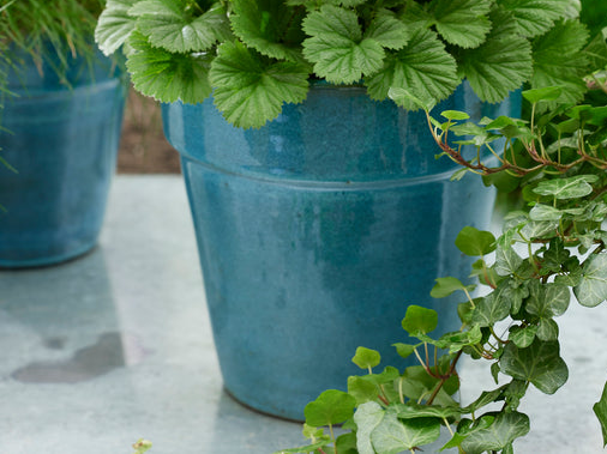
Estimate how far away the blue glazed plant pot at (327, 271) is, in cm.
150.9
